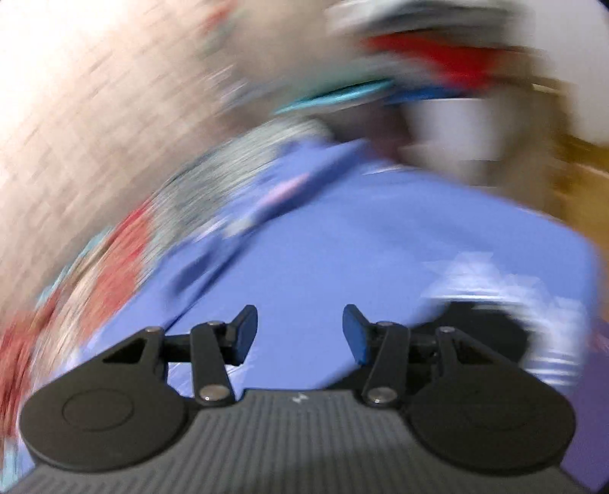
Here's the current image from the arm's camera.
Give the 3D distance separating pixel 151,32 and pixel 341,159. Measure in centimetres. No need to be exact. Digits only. 127
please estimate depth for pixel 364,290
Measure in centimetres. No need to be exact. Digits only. 38
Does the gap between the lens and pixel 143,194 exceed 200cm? nope
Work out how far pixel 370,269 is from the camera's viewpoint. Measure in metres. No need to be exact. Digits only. 0.40
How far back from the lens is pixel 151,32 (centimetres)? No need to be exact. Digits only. 99
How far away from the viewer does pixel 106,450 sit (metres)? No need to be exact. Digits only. 0.03
